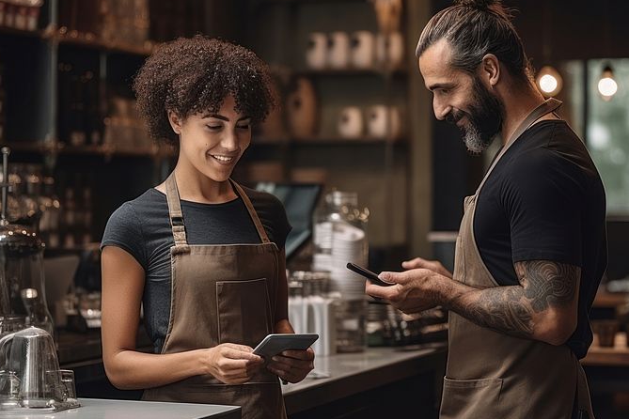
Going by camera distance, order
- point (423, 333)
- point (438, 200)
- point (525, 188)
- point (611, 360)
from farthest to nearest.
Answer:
1. point (438, 200)
2. point (611, 360)
3. point (423, 333)
4. point (525, 188)

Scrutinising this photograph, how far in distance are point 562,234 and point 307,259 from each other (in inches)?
88.0

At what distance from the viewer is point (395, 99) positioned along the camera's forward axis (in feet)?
24.4

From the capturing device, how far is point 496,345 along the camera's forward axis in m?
2.36

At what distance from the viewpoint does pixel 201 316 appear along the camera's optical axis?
2.48 metres

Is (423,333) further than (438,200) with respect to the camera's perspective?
No

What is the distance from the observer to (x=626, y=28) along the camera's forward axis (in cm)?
1096

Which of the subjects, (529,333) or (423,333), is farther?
(423,333)

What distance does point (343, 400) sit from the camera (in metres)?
3.29

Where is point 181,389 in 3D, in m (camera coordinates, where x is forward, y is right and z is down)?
(2.48, -0.29, 0.39)

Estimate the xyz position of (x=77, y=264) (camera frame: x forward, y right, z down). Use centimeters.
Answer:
(422, -87, 20)

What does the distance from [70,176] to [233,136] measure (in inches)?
128

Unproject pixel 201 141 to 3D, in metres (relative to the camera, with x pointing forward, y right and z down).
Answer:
(2.52, -0.25, -0.15)

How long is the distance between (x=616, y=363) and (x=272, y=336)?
3.16m

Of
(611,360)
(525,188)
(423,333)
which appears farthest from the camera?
(611,360)

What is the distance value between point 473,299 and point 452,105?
1.37 feet

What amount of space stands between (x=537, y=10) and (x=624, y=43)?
932 millimetres

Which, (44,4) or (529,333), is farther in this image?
(44,4)

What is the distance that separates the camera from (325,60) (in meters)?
7.31

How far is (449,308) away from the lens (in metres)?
2.36

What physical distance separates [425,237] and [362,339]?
3.71 metres

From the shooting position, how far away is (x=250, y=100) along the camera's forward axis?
258 cm

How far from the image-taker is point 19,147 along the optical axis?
5.19 m
